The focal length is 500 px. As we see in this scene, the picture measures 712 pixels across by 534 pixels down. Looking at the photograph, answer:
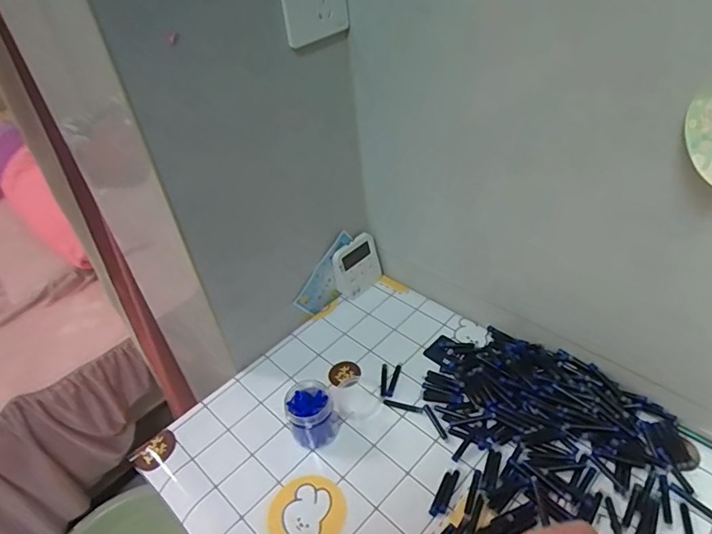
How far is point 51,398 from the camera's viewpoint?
0.943 meters

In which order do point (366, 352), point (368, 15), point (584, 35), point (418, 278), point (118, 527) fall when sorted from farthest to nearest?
point (118, 527) → point (418, 278) → point (366, 352) → point (368, 15) → point (584, 35)

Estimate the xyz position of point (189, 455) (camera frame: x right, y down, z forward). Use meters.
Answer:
(-0.185, 0.210, 0.552)

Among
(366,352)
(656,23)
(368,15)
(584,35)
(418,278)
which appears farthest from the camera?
(418,278)

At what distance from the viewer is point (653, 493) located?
0.479 m

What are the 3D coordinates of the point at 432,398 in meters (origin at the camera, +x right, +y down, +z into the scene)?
(0.090, 0.153, 0.581)

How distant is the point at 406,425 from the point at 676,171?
0.364 meters

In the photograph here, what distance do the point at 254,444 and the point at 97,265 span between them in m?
0.558

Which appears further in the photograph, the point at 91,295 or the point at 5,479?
the point at 91,295

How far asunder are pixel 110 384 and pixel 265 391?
55.8cm

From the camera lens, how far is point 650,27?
366 millimetres

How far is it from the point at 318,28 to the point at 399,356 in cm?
40.0

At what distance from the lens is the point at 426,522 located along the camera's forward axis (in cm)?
47.8

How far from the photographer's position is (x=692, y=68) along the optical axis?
35.9cm

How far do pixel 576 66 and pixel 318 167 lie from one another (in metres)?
0.332

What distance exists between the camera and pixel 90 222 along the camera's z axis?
2.725ft

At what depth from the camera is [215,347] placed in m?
1.234

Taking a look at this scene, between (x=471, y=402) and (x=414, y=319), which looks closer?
(x=471, y=402)

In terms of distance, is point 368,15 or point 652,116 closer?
point 652,116

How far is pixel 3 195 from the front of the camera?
1.324 m

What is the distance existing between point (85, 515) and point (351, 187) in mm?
956

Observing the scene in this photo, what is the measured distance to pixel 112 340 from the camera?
1.088 m

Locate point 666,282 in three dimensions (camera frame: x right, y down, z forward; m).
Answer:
(0.289, 0.014, 0.461)
